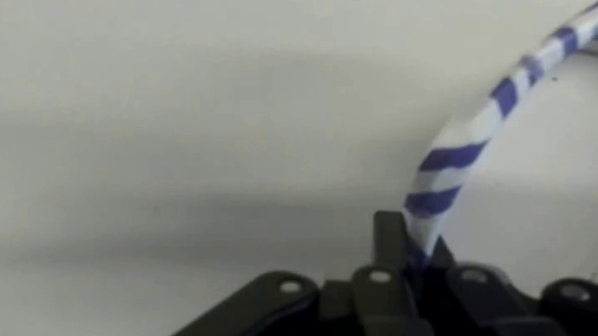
Prompt: Who's farther from the camera here, the spot at column 566, row 303 or the spot at column 108, row 180? Answer in a sentence.
Response: From the camera's viewpoint, the farther of the spot at column 566, row 303 and the spot at column 108, row 180 is the spot at column 108, row 180.

Prompt: Please determine how far apart the spot at column 274, row 90 and the round paper plate at column 586, row 161 are. (in inches) Answer in a sentence.
Response: The 3D distance between the spot at column 274, row 90 and the round paper plate at column 586, row 161 comes to 4.3 in.

Prompt: distance from camera to the round paper plate at column 586, row 161? (in inches) Answer in a sentence.
Response: The range from the camera to the round paper plate at column 586, row 161 is 8.2 in.

Prompt: Could you check if the spot at column 185, row 151 is closer to the camera than 5 in?
Response: no

Prompt: Report the depth value at the spot at column 103, row 304. (in inches) Answer in a sentence.
Response: The distance from the camera to the spot at column 103, row 304 is 9.6 in.

Prompt: please estimate depth for the spot at column 274, row 90
(in inches) Answer in a sentence.
Response: The spot at column 274, row 90 lies at roughly 8.6 in from the camera.

Prompt: the spot at column 414, row 300 further than 2.8 in from cam
Response: yes

Prompt: If I'm looking through this camera, how far away is the spot at column 11, row 181? (in inches) Answer in a sentence.
Response: In camera coordinates, the spot at column 11, row 181 has a depth of 8.5 in.

